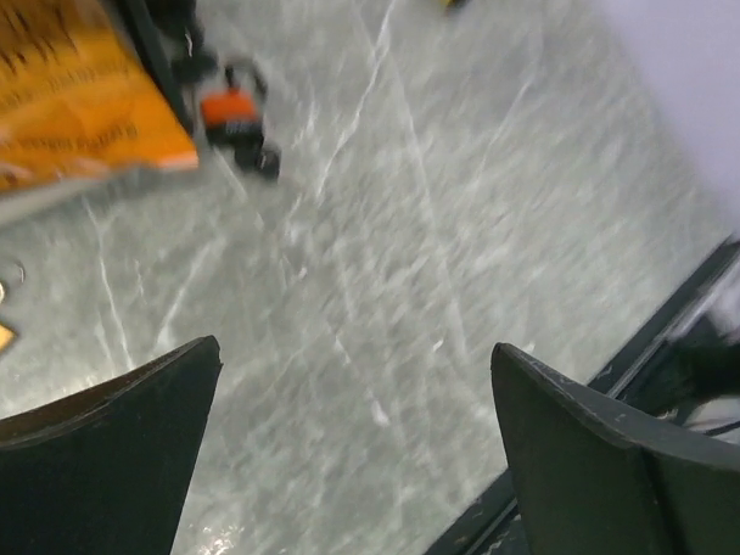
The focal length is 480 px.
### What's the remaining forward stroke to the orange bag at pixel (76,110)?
205 mm

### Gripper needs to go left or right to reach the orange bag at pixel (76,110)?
left

